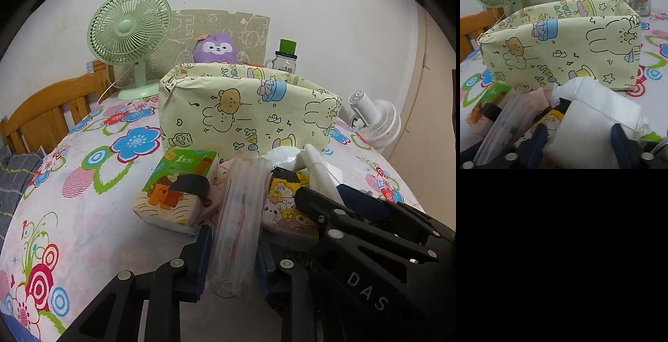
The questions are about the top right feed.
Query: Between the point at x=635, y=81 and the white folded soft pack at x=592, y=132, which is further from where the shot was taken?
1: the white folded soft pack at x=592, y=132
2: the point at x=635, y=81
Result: 2
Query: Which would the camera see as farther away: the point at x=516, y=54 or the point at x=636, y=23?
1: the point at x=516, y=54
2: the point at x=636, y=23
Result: 1
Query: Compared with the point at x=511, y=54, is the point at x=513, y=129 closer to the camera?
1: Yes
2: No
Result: 1
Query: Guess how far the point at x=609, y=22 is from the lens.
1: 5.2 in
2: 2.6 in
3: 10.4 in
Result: 1
